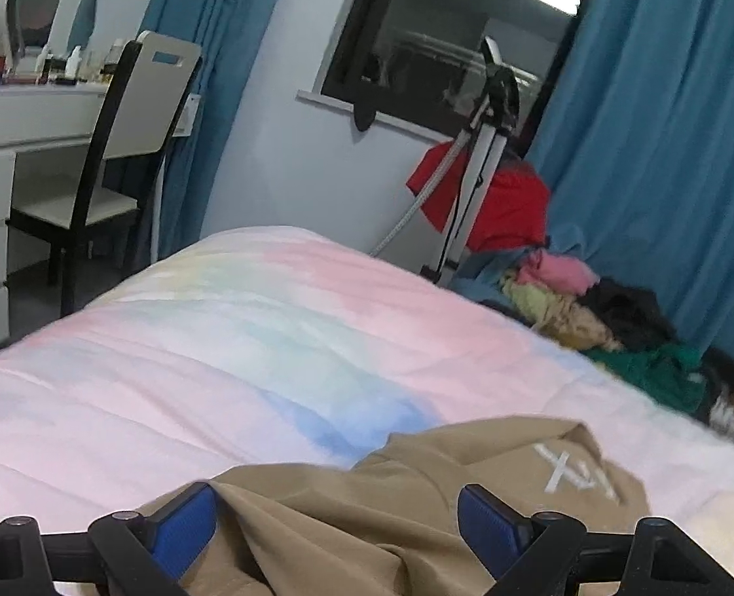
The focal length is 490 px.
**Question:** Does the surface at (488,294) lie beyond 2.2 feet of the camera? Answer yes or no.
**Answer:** yes

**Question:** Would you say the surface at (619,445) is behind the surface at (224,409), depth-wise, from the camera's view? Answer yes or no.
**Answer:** yes

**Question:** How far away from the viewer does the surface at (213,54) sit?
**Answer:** 5.2 feet

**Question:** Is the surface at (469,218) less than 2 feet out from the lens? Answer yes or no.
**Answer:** no

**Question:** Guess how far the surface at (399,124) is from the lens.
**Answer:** 5.4 feet

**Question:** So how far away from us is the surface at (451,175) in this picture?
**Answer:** 4.1 feet

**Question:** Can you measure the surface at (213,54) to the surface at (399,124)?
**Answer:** 2.4 feet

